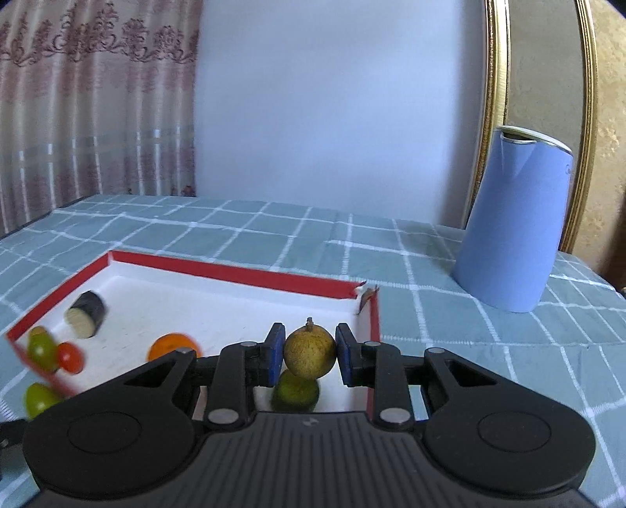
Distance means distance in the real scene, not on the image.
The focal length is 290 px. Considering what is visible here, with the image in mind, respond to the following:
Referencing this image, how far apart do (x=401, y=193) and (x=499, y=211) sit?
2.287 feet

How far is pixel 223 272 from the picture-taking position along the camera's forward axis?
0.296 m

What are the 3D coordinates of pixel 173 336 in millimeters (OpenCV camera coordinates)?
(-101, 57, 197)

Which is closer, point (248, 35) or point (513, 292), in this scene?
point (513, 292)

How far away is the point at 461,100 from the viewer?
75.6cm

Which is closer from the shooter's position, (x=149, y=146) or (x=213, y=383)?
(x=213, y=383)

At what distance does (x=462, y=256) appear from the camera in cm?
37.0

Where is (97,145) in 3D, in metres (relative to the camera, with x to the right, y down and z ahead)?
(-0.771, -0.419, 0.799)

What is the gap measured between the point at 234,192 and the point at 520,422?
130.4 cm

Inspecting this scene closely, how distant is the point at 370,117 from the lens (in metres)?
0.906

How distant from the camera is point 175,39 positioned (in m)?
0.936

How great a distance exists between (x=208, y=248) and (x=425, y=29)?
0.970 metres

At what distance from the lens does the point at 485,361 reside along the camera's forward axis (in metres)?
0.233

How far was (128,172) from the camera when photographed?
39.49 inches

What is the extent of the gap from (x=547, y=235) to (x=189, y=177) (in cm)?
140.7

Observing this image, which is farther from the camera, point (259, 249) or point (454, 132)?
point (454, 132)

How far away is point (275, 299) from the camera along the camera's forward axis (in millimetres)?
293
